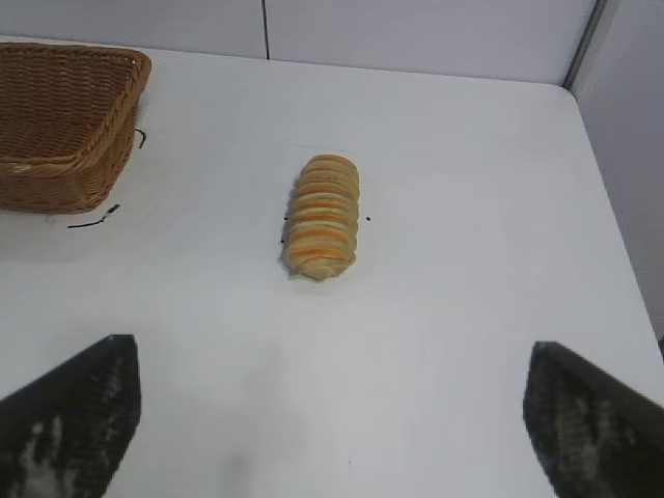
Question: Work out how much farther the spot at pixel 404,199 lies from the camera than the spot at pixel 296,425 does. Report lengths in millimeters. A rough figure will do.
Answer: 164 mm

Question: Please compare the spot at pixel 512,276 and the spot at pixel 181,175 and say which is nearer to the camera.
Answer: the spot at pixel 512,276

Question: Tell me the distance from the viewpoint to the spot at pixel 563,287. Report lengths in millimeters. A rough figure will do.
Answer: 440 mm

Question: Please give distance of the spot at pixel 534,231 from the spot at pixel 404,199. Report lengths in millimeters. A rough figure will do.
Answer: 124 mm

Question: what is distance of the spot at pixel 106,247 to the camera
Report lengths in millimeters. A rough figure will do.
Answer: 487 mm

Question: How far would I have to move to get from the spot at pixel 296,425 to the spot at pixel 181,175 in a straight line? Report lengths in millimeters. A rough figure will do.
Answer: 308 mm

